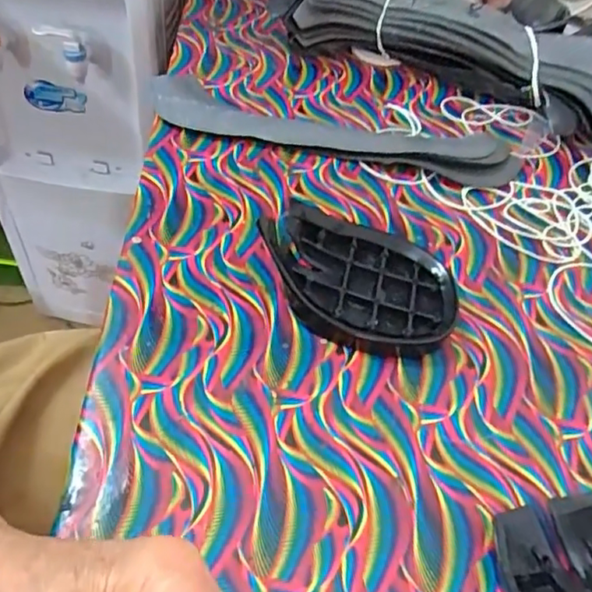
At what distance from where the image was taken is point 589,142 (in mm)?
536

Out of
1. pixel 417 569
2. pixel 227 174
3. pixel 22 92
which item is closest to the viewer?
pixel 417 569

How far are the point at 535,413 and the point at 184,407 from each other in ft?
0.68

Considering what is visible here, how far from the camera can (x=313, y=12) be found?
532mm

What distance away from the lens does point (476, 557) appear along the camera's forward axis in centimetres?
30.9

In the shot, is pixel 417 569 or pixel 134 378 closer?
pixel 417 569

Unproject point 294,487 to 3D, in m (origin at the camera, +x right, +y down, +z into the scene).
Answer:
(-0.002, 0.101, 0.314)

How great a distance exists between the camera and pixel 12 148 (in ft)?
2.62

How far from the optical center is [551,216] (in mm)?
472

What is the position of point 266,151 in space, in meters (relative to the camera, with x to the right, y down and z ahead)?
(-0.025, -0.119, 0.470)

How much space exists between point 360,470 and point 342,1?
0.42m

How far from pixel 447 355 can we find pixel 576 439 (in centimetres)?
8.4

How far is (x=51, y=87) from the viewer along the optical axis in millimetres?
713

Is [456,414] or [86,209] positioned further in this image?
[86,209]

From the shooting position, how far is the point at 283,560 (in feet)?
0.96

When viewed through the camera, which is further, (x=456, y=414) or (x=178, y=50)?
(x=178, y=50)

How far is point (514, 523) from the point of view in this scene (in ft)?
1.02

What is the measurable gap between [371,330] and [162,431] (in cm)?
14.1

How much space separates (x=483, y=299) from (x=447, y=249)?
4.6 cm

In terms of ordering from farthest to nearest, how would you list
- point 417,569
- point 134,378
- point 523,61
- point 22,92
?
point 22,92, point 523,61, point 134,378, point 417,569

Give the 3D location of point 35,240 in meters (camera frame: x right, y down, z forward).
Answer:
(-0.432, -0.093, 0.916)

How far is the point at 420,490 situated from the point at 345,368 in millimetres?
80

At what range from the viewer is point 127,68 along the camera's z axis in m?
0.69
